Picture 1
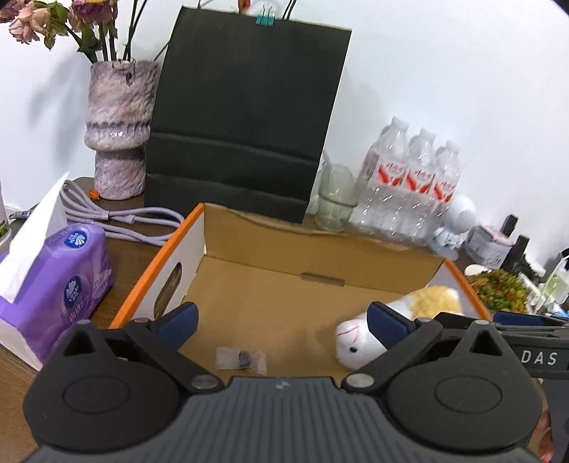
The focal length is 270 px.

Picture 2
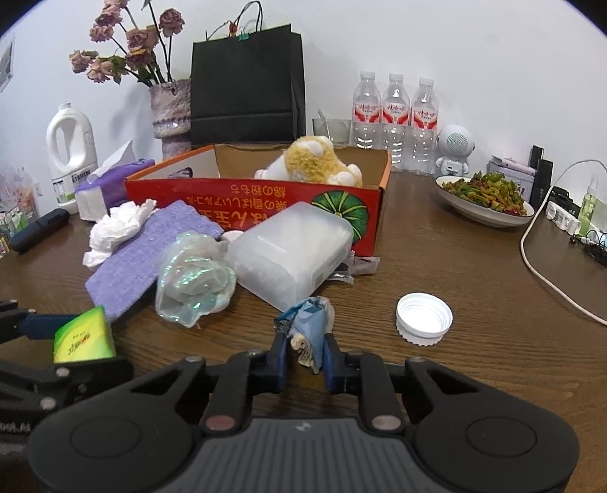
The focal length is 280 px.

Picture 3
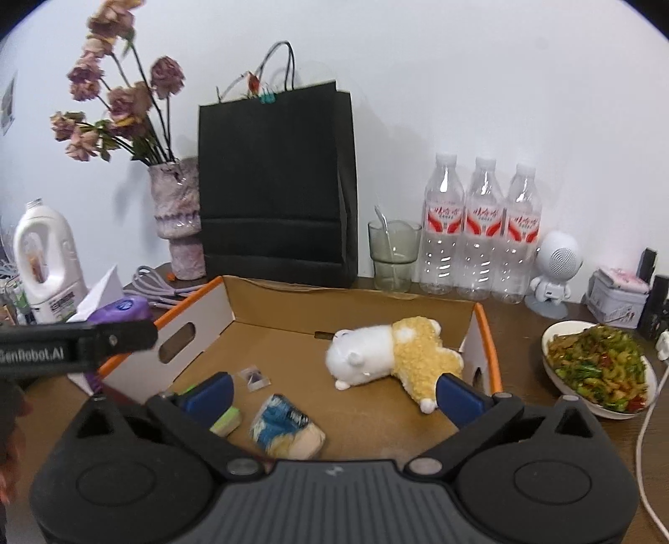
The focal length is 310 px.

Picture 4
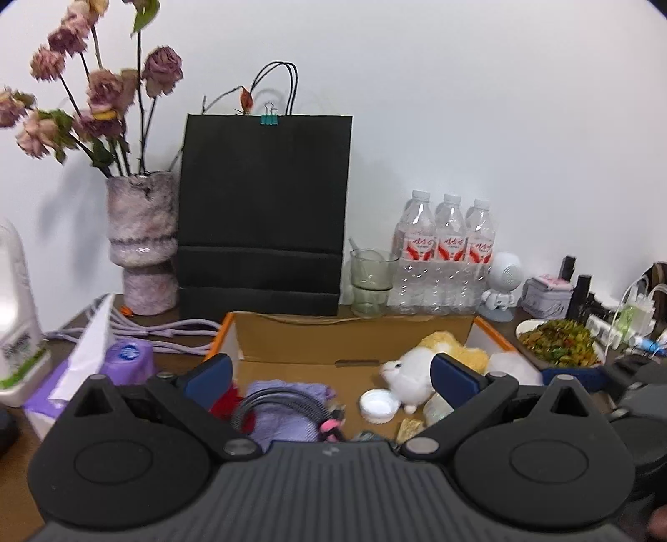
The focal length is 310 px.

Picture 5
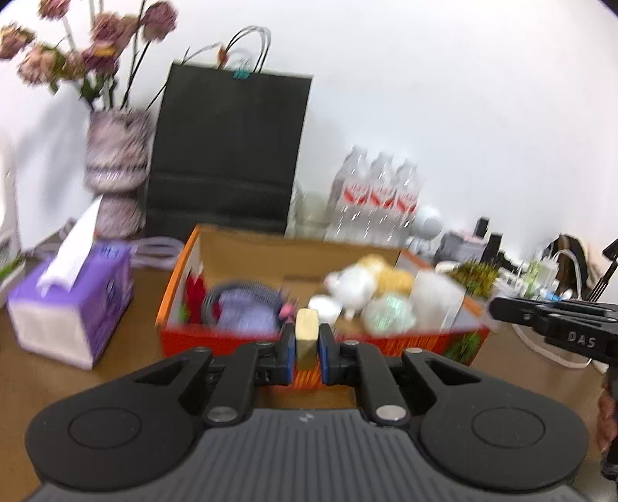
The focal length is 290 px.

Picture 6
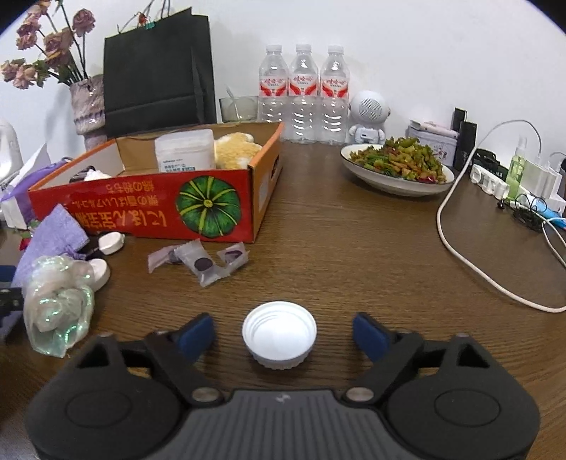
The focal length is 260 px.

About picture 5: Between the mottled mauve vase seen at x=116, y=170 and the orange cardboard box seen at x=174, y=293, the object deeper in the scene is the mottled mauve vase.
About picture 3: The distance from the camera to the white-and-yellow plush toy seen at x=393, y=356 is 29.4 centimetres.
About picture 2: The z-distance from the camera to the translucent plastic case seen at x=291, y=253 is 18.8 centimetres.
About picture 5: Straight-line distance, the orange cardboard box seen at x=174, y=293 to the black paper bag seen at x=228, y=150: 30.2 centimetres.
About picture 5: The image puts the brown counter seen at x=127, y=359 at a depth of 22.2 centimetres.
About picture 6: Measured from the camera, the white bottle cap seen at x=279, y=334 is 13.6 centimetres away.
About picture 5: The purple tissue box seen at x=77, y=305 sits 17.5 centimetres from the camera.
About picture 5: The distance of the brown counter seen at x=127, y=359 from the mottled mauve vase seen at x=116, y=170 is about 34.5 centimetres.
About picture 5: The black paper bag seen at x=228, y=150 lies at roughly 44.4 centimetres from the camera.
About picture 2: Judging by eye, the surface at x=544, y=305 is 20.7 centimetres from the camera.
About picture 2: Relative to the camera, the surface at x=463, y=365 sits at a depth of 16.4 centimetres.
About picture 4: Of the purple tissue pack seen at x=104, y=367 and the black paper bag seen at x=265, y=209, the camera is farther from the black paper bag.
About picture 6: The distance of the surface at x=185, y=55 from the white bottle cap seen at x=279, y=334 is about 52.8 centimetres.
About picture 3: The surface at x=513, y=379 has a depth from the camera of 30.7 centimetres.
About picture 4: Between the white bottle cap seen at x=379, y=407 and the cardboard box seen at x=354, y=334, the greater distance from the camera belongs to the cardboard box.
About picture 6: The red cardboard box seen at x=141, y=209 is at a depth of 22.0 centimetres.
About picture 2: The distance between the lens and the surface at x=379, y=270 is 25.7 centimetres.
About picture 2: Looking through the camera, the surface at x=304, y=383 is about 16.2 centimetres away.
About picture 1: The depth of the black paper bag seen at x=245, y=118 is 33.7 centimetres.
